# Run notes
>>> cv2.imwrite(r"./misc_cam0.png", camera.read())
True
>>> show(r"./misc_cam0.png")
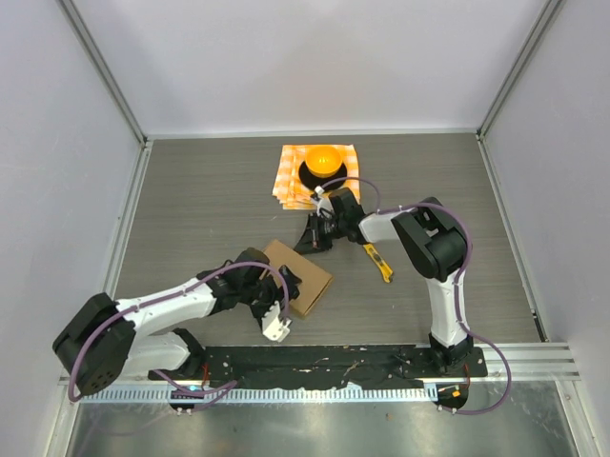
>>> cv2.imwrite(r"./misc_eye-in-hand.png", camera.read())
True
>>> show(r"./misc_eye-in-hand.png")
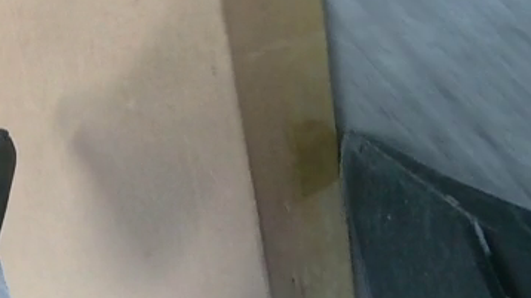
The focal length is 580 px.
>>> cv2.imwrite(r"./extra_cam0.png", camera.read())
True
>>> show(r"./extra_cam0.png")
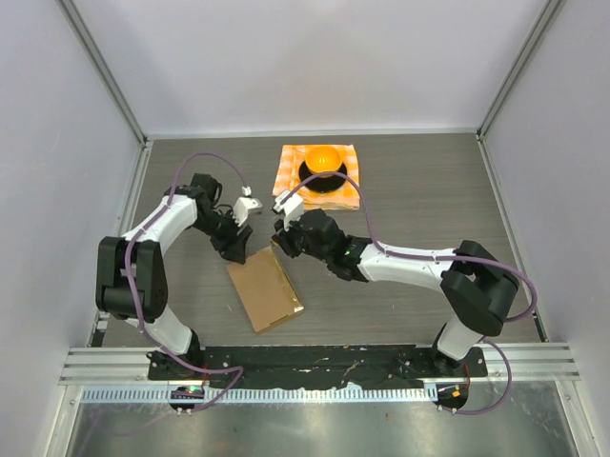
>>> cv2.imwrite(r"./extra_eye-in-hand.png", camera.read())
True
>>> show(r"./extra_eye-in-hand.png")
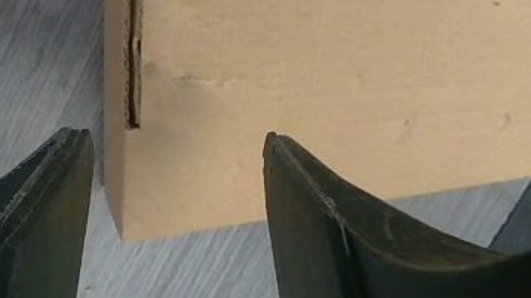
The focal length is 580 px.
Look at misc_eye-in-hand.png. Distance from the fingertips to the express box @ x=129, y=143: 0.5 in.
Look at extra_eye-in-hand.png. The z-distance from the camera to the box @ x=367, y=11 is 7.3 in.
